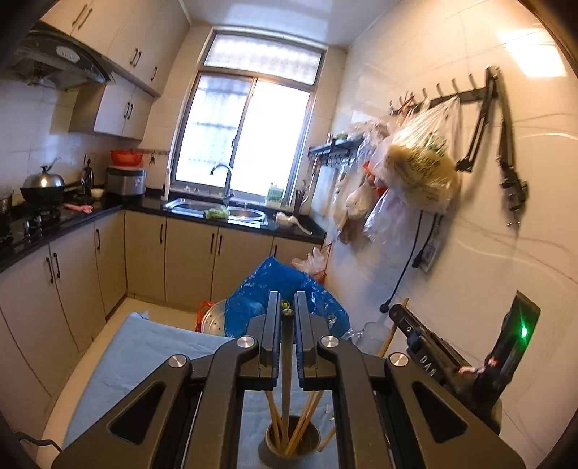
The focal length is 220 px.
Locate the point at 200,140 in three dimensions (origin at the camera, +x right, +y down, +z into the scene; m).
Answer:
(-0.804, -0.923, 1.794)

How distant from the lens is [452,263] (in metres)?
0.486

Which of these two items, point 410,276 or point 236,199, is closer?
point 410,276

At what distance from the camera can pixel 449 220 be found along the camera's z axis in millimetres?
516

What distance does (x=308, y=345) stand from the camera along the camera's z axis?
3.13 inches

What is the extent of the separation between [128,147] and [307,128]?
1.687m

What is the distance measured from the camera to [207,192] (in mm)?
1884

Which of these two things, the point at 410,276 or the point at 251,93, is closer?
the point at 410,276

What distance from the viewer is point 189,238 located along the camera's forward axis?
1.376 metres

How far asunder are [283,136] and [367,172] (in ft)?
4.286

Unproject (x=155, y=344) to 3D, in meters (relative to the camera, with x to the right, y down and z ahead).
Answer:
(-0.321, 0.252, 0.426)

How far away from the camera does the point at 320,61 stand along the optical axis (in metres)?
1.662

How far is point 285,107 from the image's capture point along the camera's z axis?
1794 mm

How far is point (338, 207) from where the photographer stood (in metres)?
1.140

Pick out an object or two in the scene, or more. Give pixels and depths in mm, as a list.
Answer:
- blue cloth (145, 357): 375 mm

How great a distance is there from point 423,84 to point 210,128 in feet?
5.814

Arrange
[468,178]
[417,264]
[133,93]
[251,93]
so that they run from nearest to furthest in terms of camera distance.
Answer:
[468,178] → [417,264] → [133,93] → [251,93]

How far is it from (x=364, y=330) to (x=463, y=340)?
0.908ft
